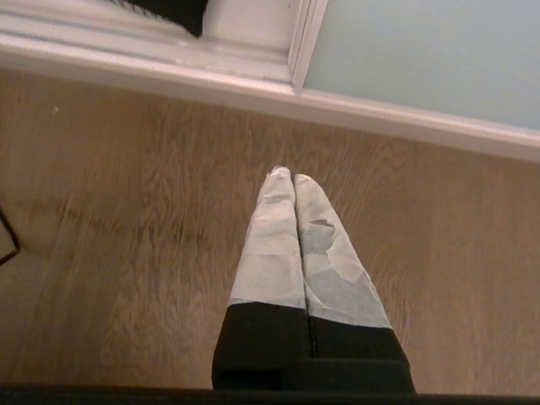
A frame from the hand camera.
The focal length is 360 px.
Operator: Between the surface at (420,20) and the surface at (391,92), which is at greater depth?
A. the surface at (391,92)
B. the surface at (420,20)
Robot: A
Operator: From where this photo was taken, how far away is the surface at (199,341)?
A. 1.125 m
B. 0.631 m
C. 0.354 m
D. 2.005 m
Robot: B
Operator: what is distance between the surface at (364,99) and the surface at (381,214)
A. 0.223 m
B. 0.105 m
Robot: A
Operator: Quick sanity check: the surface at (364,99) more than 1.2 m out from the camera?
A. No
B. Yes
Robot: A
